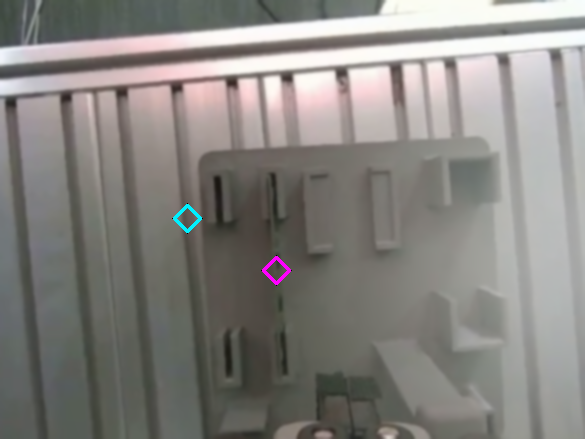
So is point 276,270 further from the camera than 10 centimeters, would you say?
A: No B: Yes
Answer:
B
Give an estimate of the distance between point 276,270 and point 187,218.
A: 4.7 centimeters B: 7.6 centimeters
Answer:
B
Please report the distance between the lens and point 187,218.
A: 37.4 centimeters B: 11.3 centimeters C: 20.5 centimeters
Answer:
A
